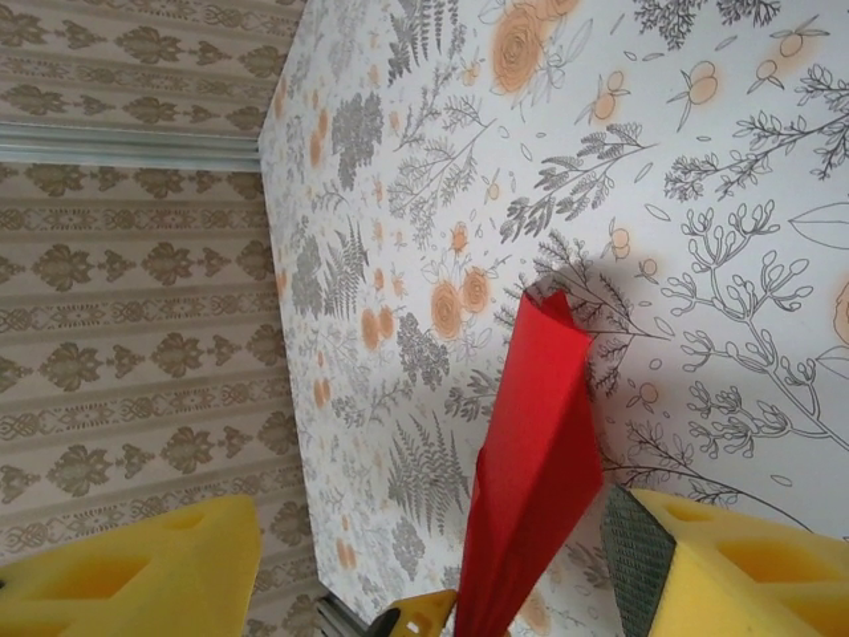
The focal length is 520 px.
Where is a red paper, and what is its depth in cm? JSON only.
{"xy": [537, 478], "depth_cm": 22.2}
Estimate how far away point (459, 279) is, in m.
0.353
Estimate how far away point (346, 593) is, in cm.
65.8
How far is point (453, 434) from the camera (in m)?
0.382
